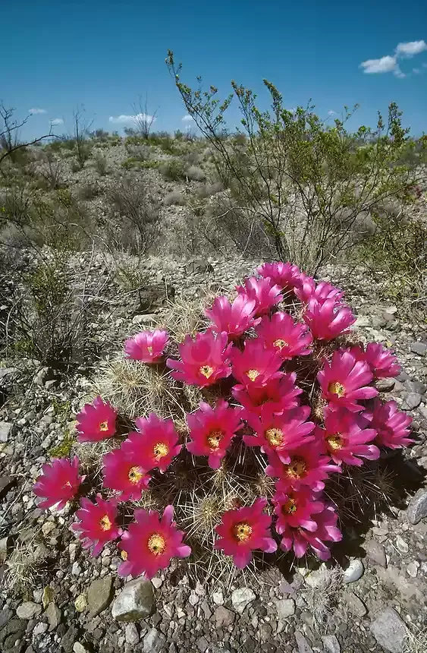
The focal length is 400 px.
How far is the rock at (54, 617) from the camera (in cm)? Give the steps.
Opposite edges: (50, 602), (56, 627)
Physical span ≈ 3.1 cm
Span in pixels = √((56 - 50)² + (627 - 602)²) = 26 px
Depth = focal length × physical span / span in pixels = 400 × 3.1 / 26 = 47.7 cm
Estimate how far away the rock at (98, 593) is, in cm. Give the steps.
Opposite edges: (100, 578), (95, 616)
Physical span ≈ 4.8 cm
Span in pixels = √((100 - 95)² + (616 - 578)²) = 38 px
Depth = focal length × physical span / span in pixels = 400 × 4.8 / 38 = 50.5 cm
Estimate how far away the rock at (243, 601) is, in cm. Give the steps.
Opposite edges: (252, 590), (234, 609)
Physical span ≈ 3.2 cm
Span in pixels = √((252 - 234)² + (609 - 590)²) = 26 px
Depth = focal length × physical span / span in pixels = 400 × 3.2 / 26 = 49.2 cm
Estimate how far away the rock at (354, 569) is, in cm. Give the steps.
Opposite edges: (360, 559), (345, 583)
Physical span ≈ 3.5 cm
Span in pixels = √((360 - 345)² + (583 - 559)²) = 28 px
Depth = focal length × physical span / span in pixels = 400 × 3.5 / 28 = 50.0 cm
